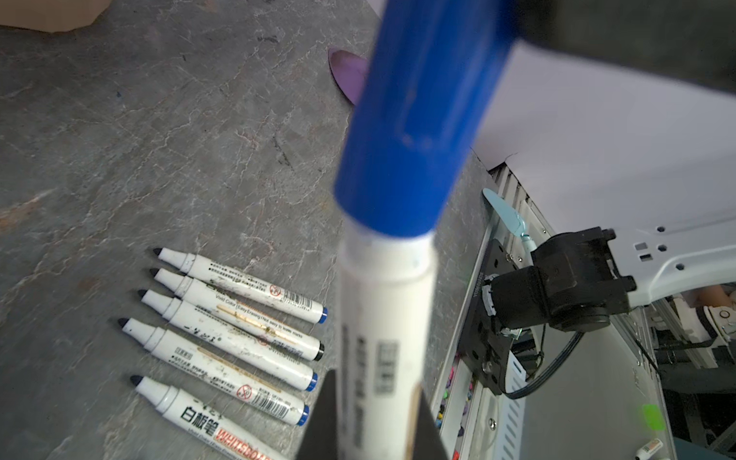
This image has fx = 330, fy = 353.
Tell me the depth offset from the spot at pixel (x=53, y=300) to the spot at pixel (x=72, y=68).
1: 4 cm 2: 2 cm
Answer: 1
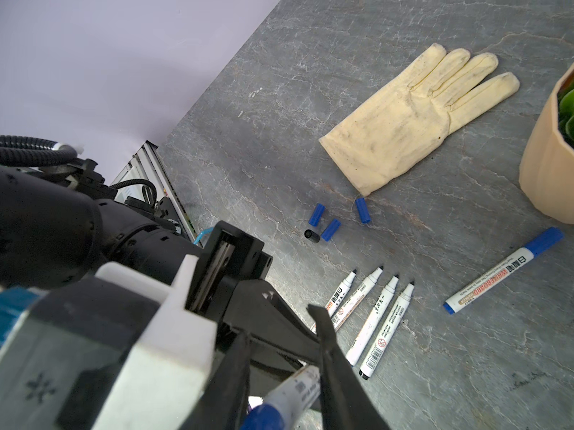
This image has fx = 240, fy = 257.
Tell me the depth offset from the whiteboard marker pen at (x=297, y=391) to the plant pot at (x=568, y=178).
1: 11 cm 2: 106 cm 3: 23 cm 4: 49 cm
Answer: 1
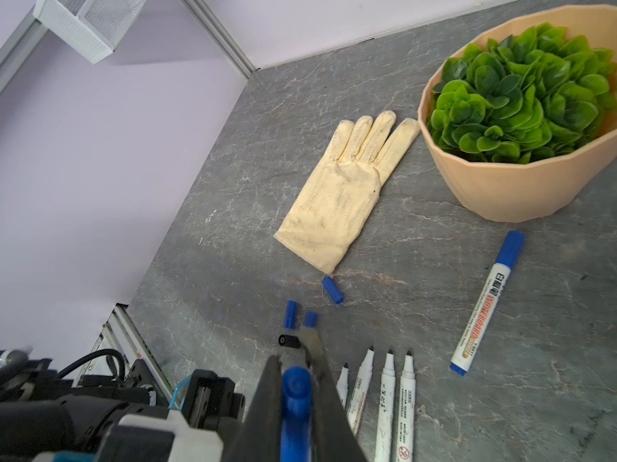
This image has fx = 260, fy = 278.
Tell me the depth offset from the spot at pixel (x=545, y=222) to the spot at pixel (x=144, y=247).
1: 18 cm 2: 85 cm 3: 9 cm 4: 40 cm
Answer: 4
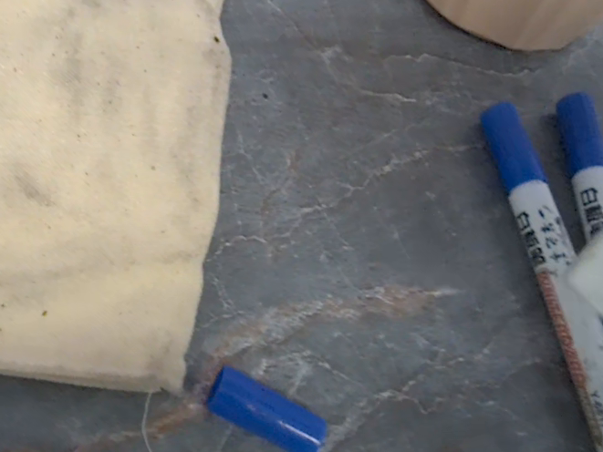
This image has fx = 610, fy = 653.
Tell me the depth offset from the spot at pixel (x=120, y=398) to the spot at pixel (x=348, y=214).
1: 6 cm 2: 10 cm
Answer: 1
